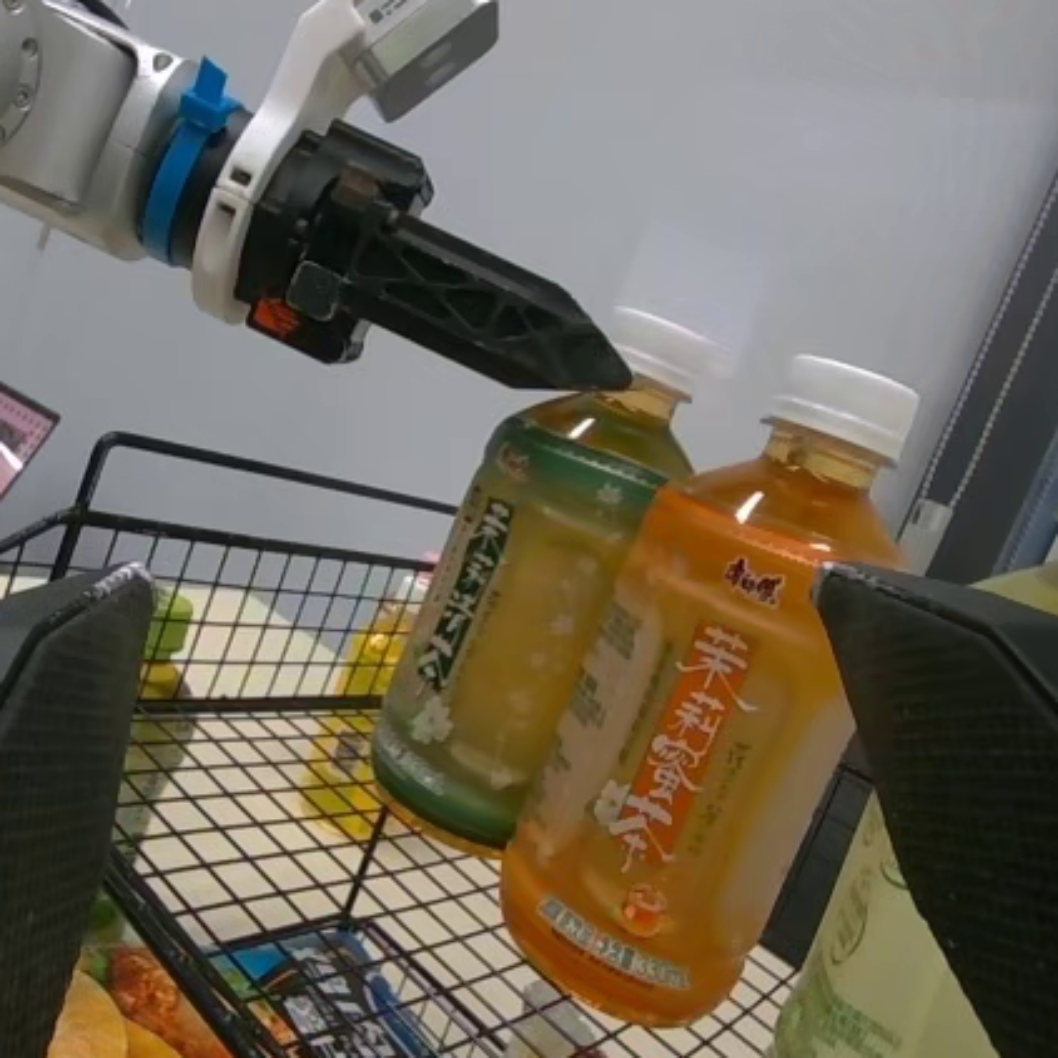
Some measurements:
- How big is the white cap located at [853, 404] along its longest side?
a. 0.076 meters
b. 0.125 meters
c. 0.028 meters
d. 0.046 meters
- c
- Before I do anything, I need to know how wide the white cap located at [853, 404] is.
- 0.016 meters.
